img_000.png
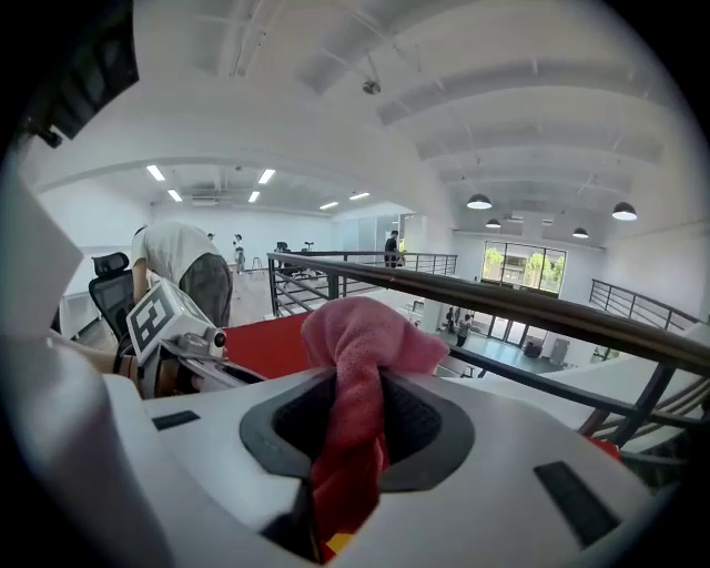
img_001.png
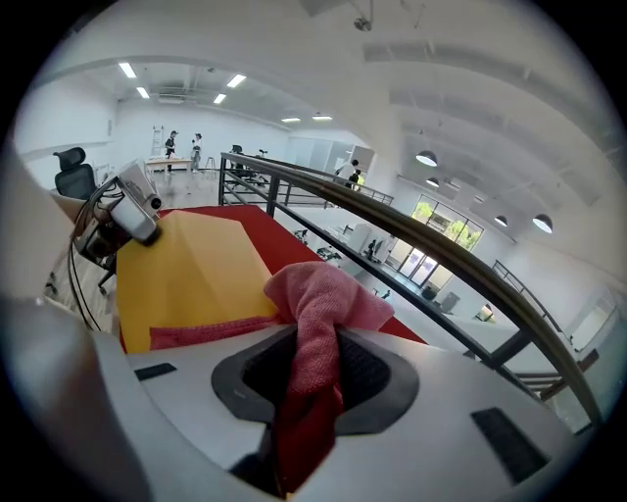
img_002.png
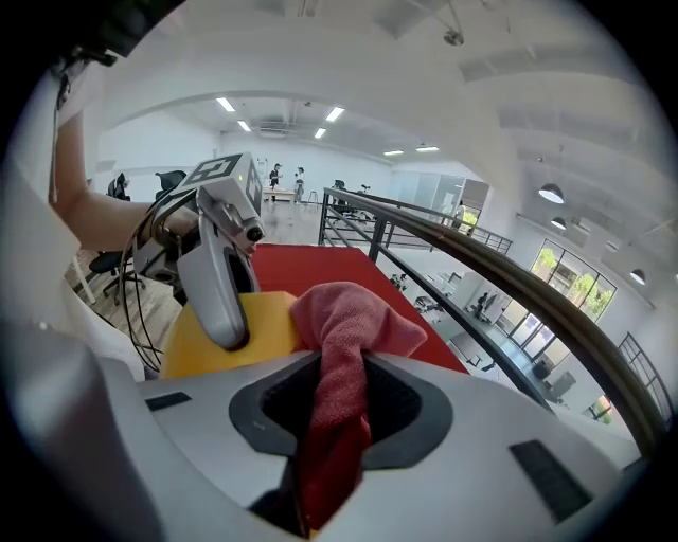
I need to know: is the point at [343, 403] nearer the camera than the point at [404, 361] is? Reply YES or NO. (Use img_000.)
YES
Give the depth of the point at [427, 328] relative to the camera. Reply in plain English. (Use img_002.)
Somewhere near 39.8 cm.
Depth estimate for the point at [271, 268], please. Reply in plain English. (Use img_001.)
30.8 cm.
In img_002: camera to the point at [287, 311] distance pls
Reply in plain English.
About 11.1 cm from the camera.
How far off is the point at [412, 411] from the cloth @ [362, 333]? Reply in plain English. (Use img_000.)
5.3 cm
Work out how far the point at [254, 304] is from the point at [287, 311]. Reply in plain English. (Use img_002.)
They're about 2.5 cm apart.
